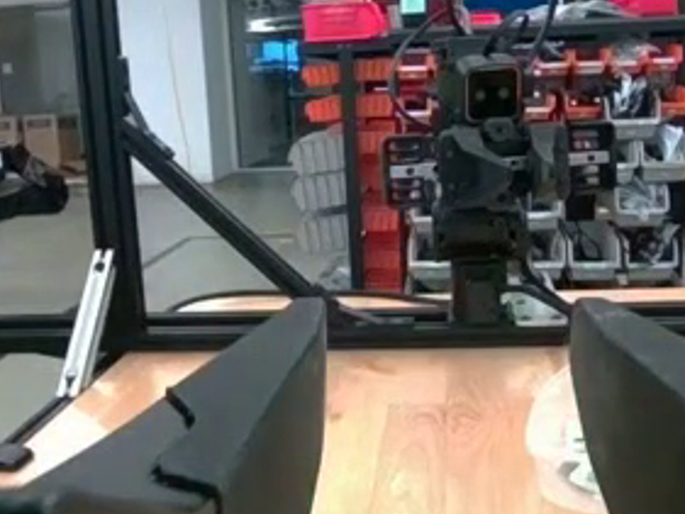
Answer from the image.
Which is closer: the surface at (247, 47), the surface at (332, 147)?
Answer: the surface at (332, 147)
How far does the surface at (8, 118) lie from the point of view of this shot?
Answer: roughly 5.49 metres
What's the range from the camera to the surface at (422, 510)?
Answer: roughly 0.49 metres
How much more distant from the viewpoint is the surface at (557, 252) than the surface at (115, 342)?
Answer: roughly 1.53 metres
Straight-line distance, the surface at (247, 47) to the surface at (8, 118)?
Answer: roughly 1.73 metres
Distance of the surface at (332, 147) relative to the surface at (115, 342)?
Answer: roughly 2.06 metres
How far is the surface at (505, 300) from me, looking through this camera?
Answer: roughly 0.81 metres
